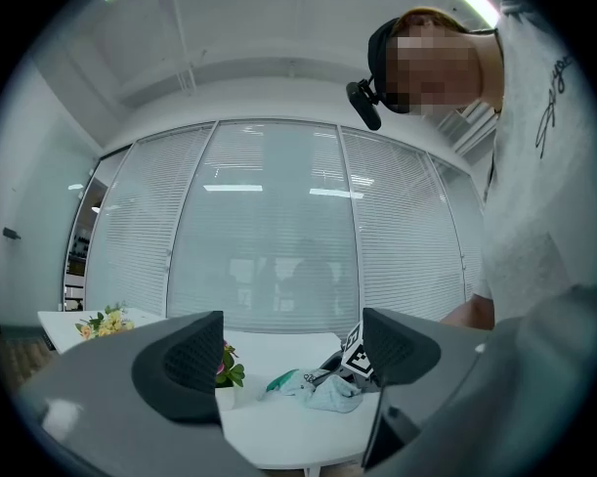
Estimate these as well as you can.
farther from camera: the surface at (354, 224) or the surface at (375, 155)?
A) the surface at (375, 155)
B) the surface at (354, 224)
A) the surface at (375, 155)
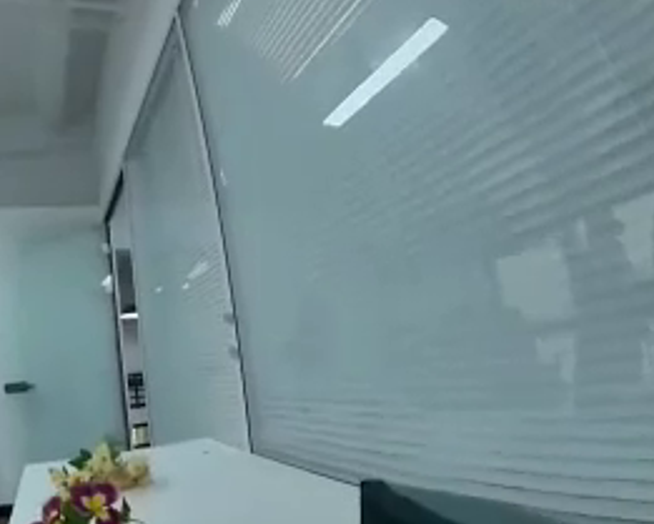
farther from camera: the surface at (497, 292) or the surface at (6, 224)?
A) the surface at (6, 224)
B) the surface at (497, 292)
A) the surface at (6, 224)
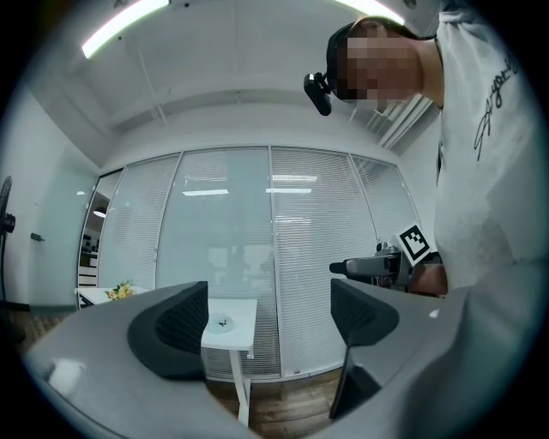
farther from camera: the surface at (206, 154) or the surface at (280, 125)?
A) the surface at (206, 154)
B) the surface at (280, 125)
B) the surface at (280, 125)
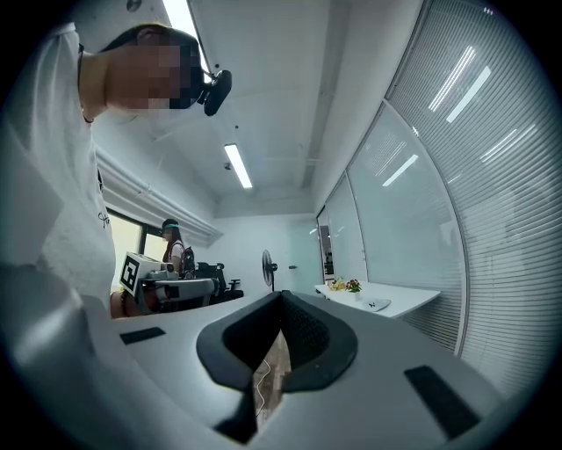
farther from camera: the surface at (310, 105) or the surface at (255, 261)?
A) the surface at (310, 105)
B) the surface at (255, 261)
B) the surface at (255, 261)
